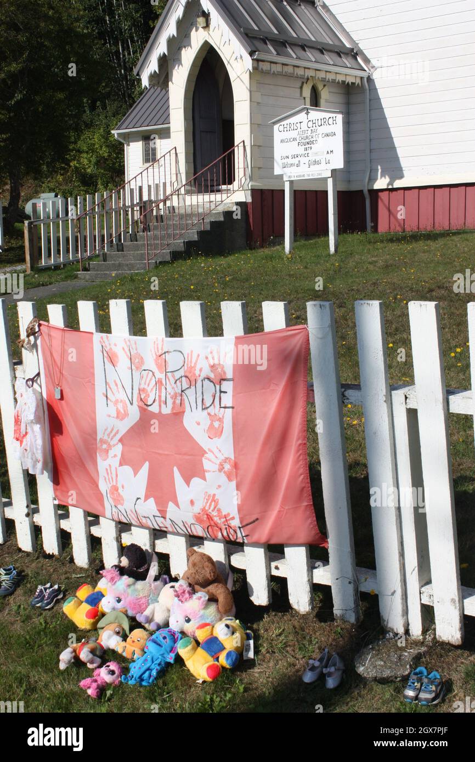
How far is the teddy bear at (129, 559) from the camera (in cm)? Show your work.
Opposite edges: (119, 558), (147, 575)
True size across the view ~ 16.5 cm
Size in pixels = sqrt((147 - 119)**2 + (575 - 558)**2) = 33 px
Focal length ~ 740 px
Distance = focal length * true size / size in pixels = 740 * 16.5 / 33 = 370.0 cm
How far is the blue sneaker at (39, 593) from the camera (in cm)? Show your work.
Opposite edges: (49, 582), (34, 606)
True size across the view ~ 14.8 cm
Size in pixels = sqrt((49 - 34)**2 + (606 - 582)**2) = 28 px
Distance = focal length * true size / size in pixels = 740 * 14.8 / 28 = 391.1 cm
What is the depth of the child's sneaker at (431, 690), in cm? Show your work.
Opposite edges: (435, 671), (424, 706)
True size across the view ~ 14.0 cm
Size in pixels = sqrt((435 - 424)**2 + (706 - 671)**2) = 37 px
Distance = focal length * true size / size in pixels = 740 * 14.0 / 37 = 280.0 cm
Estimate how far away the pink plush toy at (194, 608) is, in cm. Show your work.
Opposite edges: (174, 591), (221, 617)
True size across the view ~ 24.4 cm
Size in pixels = sqrt((221 - 174)**2 + (617 - 591)**2) = 54 px
Distance = focal length * true size / size in pixels = 740 * 24.4 / 54 = 334.4 cm
